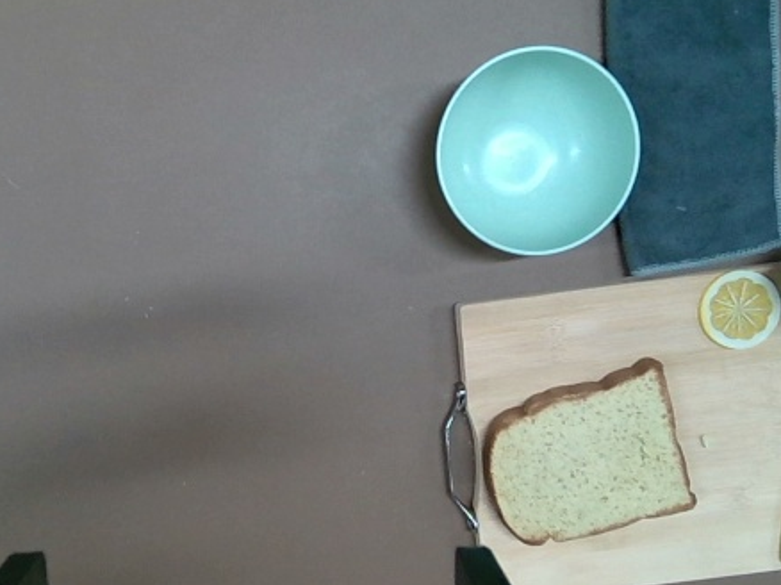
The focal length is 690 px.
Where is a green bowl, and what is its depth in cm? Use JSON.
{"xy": [539, 134], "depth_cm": 48.0}
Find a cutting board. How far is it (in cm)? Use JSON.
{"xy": [523, 348], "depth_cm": 50.5}
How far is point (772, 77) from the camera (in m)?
0.49
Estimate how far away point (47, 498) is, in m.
0.53
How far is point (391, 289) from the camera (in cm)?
50.8
